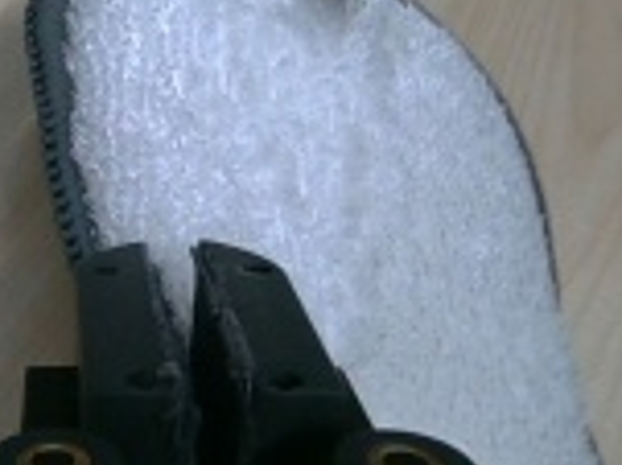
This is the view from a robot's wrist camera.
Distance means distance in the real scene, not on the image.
distance the point at (389,174) to the point at (273,376): 79mm
Euclidean the point at (525,199)–the point at (381,462): 104mm
depth of the point at (525,199): 171mm
the point at (273,376) depth (from camera): 81mm
estimated depth of the point at (525,154): 178mm
the point at (381,462) depth: 75mm
the point at (389,174) distance from lens: 155mm
